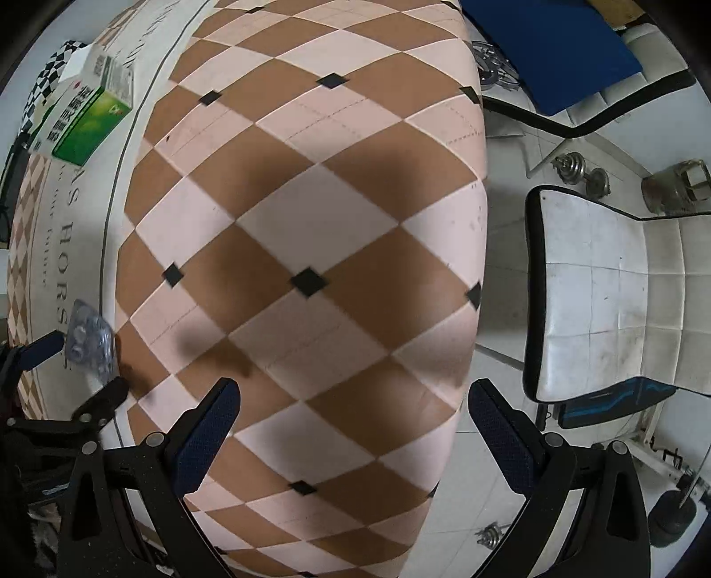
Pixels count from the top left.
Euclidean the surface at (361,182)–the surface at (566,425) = 117.3 centimetres
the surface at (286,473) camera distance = 13.1 centimetres
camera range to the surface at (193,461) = 6.4 centimetres
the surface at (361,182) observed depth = 11.8 centimetres
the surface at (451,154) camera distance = 11.3 centimetres
